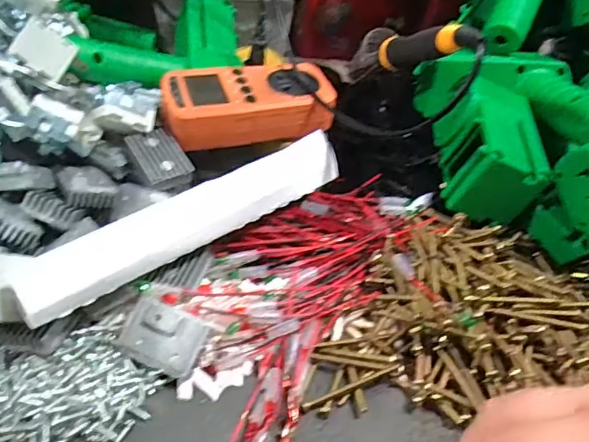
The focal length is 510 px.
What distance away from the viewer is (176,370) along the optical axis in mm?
276

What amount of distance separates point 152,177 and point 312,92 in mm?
136

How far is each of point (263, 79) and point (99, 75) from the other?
0.135 metres

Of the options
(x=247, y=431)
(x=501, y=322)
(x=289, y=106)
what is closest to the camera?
(x=247, y=431)

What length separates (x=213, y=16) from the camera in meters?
0.477

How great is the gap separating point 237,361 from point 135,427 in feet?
0.209

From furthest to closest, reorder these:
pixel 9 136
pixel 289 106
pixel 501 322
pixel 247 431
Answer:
1. pixel 289 106
2. pixel 9 136
3. pixel 501 322
4. pixel 247 431

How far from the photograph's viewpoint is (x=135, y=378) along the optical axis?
27.7cm

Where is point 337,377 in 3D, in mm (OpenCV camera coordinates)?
(24, 90, 296)

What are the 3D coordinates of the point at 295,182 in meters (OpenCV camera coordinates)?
(0.001, -0.027, 0.363)

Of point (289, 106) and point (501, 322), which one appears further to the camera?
point (289, 106)

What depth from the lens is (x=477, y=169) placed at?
32.9 cm

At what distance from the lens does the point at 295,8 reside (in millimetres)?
587

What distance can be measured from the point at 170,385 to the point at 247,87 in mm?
223

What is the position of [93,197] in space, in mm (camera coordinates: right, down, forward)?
(-130, -15, 329)

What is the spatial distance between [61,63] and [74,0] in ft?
0.781

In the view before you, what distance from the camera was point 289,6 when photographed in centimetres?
56.7

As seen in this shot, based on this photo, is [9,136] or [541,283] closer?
[541,283]

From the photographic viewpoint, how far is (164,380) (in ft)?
0.920

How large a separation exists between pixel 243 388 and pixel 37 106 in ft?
0.711

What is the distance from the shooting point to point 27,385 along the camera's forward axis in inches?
10.47

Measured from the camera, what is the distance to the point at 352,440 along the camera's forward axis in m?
0.271

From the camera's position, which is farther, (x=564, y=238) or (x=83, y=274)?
(x=564, y=238)
